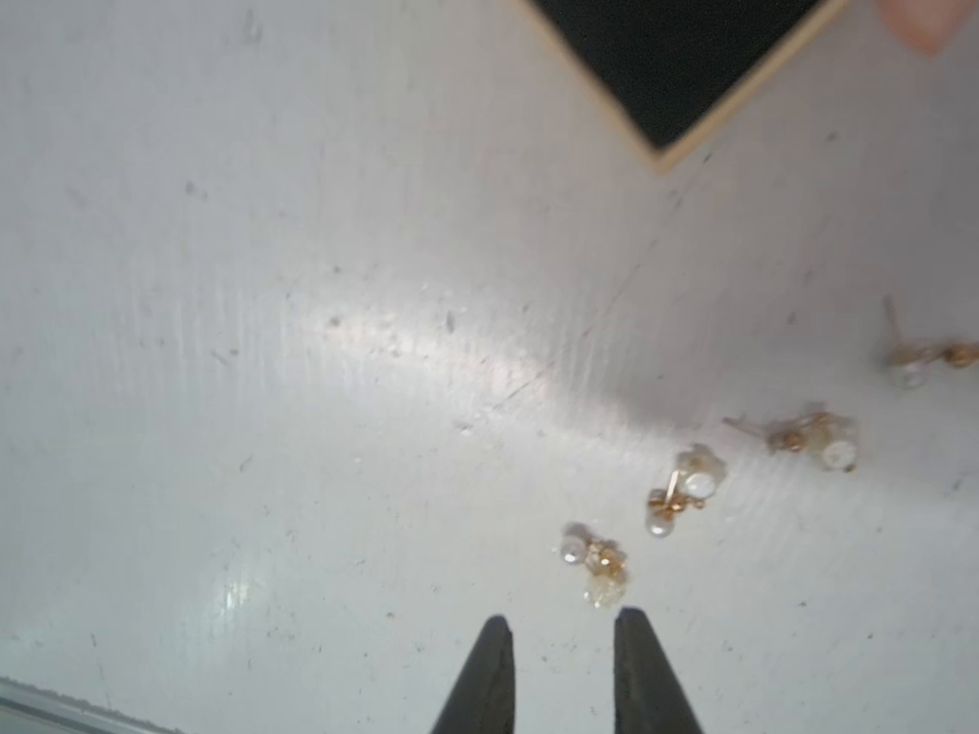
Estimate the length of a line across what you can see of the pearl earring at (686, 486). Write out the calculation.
True span: about 2.7 cm
Opposite edges: (651, 534), (712, 453)
Span in the image = sqrt((712 - 651)^2 + (534 - 453)^2) = 101 px
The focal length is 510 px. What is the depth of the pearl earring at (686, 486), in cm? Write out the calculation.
Distance = focal length * true span / span in the image = 510 * 2.7 / 101 = 13.6 cm
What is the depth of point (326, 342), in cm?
12.9
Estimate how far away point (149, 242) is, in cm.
12.7
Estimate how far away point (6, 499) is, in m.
0.167
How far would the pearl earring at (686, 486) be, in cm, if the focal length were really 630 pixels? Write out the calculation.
Distance = focal length * true span / span in the image = 630 * 2.7 / 101 = 16.8 cm
